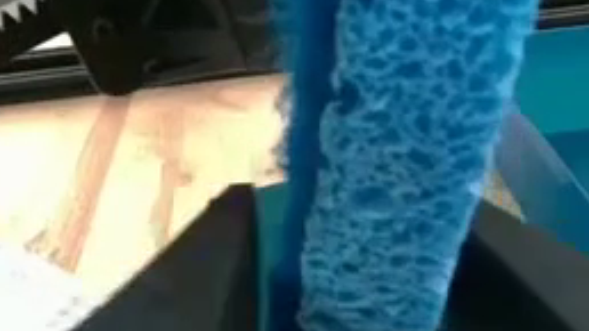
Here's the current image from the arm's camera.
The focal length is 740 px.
Q1. I want the one farther from the camera, the point at <478, 186> or the point at <83, 103>.
A1. point at <83, 103>

Q2. Could you estimate how far the point at <466, 277> is from the camera? Use cm. Digits only.
A2. 9.1

Q3. How far does the camera sit from the point at <544, 307>? Use cm. Digits only.
A3. 7.2

Q4. Is the point at <195, 53> more remote from the camera than the point at <304, 117>? Yes or no?
A4. yes

